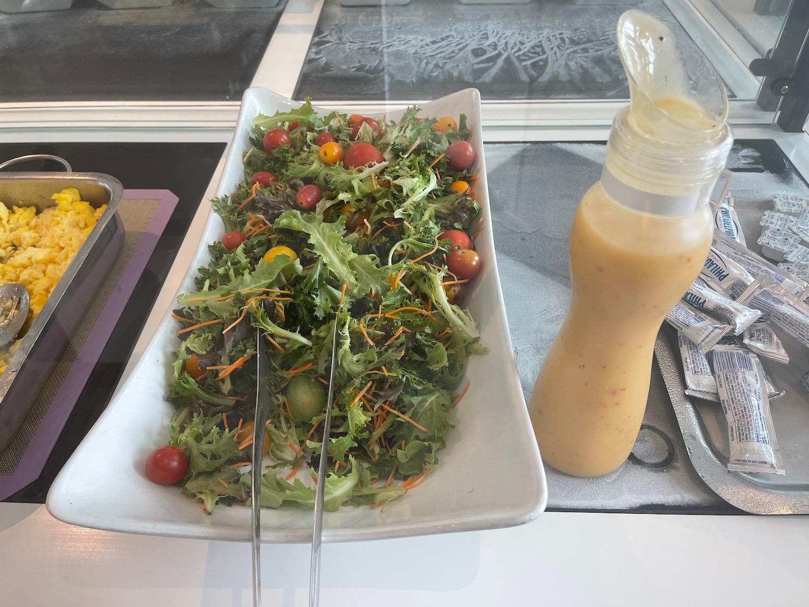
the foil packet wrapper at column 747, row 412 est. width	3 cm.
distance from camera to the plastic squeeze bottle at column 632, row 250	40 cm.
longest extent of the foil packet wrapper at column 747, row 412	9 cm.
